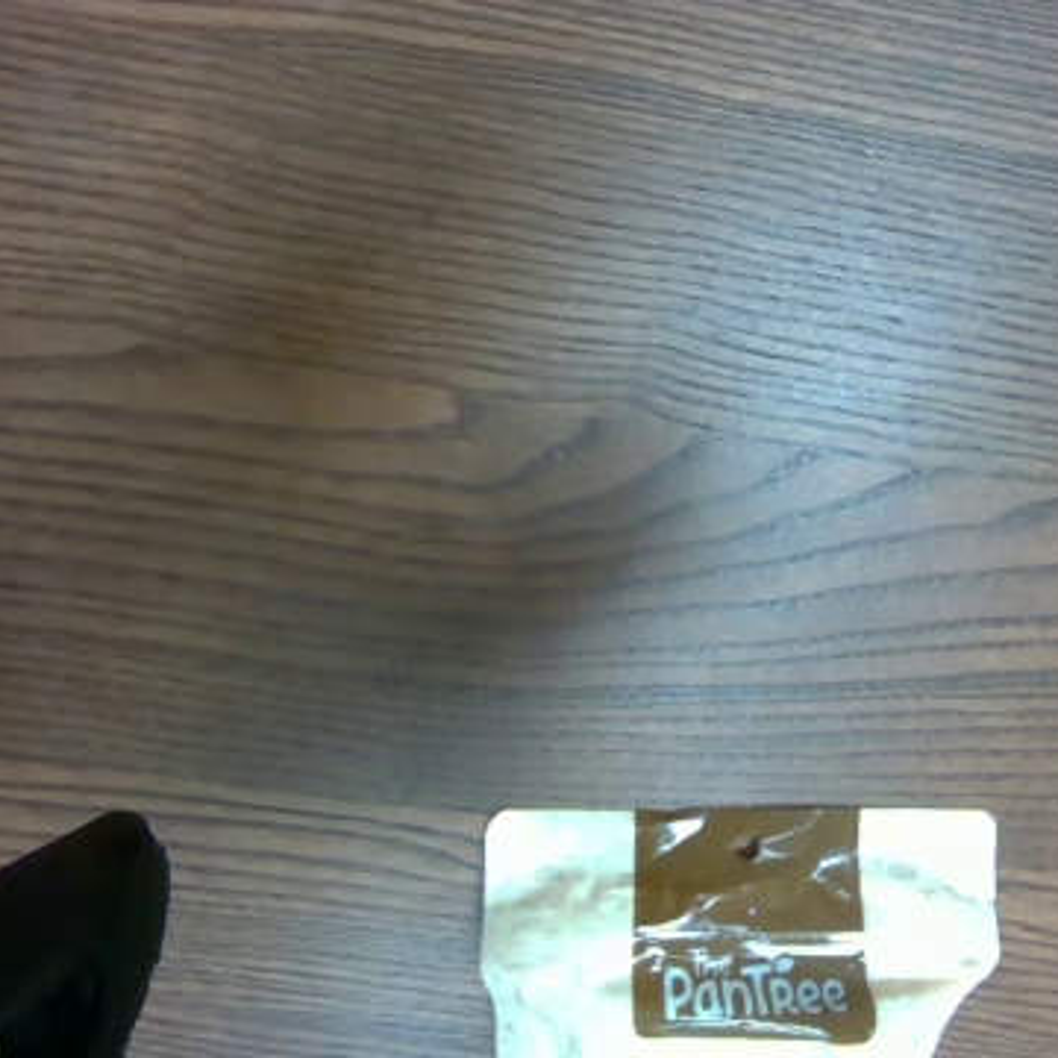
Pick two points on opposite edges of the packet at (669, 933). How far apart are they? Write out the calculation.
Real size ≈ 15.7 cm
Opposite edges: (483, 933), (994, 933)
Size in the image = 994 - 483 = 511 px
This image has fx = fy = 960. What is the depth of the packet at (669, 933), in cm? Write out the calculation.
Depth = focal length × real size / size in the image = 960 × 15.7 / 511 = 29.5 cm
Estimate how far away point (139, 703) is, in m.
0.269
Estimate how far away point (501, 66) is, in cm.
24.8
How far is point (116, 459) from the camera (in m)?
0.257
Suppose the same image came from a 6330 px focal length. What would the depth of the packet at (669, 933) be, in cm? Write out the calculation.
Depth = focal length × real size / size in the image = 6330 × 15.7 / 511 = 194.5 cm
